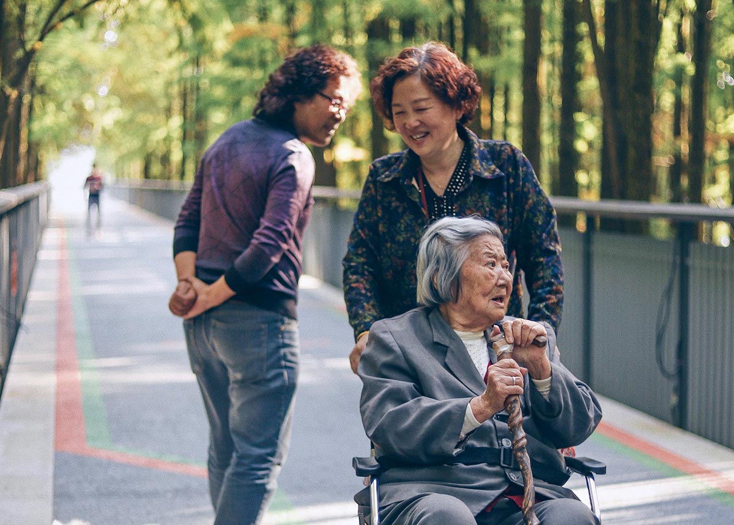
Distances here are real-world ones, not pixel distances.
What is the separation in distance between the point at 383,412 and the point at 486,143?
1075 millimetres

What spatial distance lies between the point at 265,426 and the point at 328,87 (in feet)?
4.10

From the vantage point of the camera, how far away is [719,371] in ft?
21.0

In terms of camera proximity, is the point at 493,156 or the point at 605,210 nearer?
the point at 493,156

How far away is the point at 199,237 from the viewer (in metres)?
4.09

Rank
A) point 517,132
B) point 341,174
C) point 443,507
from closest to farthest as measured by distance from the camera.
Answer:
point 443,507 → point 517,132 → point 341,174

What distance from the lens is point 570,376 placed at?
309cm

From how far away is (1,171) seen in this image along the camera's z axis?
1809 cm

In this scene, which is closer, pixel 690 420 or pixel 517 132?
pixel 690 420

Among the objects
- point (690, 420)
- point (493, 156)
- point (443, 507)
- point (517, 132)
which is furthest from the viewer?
point (517, 132)

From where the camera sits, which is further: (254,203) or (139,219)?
(139,219)

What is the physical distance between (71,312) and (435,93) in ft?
33.0

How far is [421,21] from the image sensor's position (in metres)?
17.2

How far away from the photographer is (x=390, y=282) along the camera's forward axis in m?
3.69

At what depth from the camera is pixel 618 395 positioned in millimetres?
7676

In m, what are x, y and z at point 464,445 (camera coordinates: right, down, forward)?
(0.28, 0.52, 3.08)

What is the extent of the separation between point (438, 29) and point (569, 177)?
278 inches

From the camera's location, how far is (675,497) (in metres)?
5.51

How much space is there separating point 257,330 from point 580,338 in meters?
4.78

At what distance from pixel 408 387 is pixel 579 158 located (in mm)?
20604

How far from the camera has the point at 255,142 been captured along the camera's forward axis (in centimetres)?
394

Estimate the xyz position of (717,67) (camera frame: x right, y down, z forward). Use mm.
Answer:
(5509, -3065, 17078)

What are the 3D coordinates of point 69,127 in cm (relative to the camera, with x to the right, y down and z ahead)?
(-921, -417, 3359)
